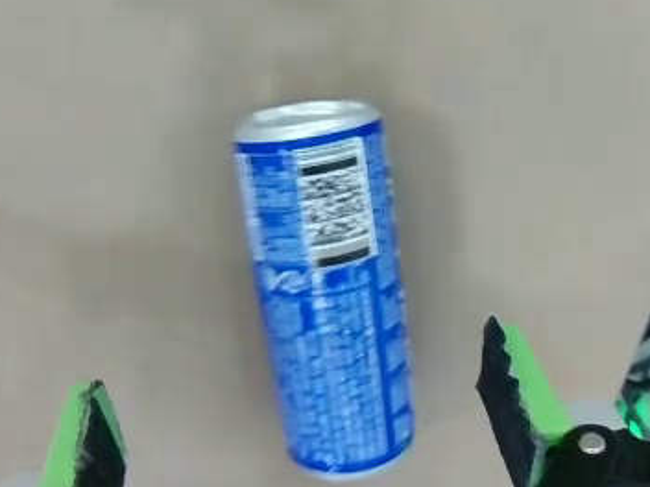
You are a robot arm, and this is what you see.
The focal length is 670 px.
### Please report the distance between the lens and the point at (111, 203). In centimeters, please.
25.1 cm

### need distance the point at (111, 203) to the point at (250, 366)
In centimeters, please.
8.9 cm

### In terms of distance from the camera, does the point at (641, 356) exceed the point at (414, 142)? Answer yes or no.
yes

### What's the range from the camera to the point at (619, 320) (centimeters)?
29.6 cm

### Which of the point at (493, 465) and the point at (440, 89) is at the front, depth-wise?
the point at (440, 89)

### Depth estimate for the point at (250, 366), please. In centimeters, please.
27.8 cm

